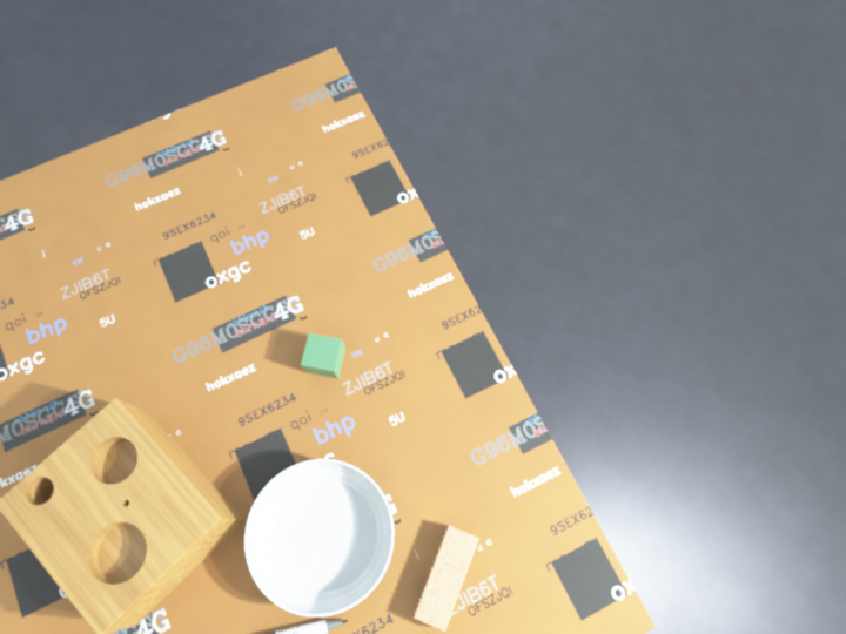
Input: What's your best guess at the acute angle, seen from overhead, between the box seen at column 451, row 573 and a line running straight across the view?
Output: approx. 68 degrees
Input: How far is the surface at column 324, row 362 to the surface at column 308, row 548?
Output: approx. 142 mm
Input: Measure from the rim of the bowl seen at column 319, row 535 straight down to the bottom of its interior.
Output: approx. 25 mm
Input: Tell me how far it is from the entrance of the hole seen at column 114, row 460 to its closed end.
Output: approx. 20 mm
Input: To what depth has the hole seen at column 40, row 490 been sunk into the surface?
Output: approx. 30 mm
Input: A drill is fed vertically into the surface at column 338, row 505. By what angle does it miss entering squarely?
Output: approx. 0 degrees
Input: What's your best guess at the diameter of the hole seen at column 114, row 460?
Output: approx. 33 mm
